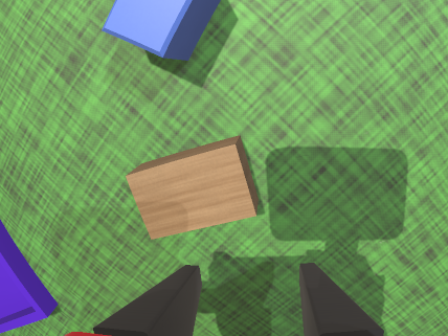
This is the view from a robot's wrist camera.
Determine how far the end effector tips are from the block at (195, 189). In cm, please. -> 4
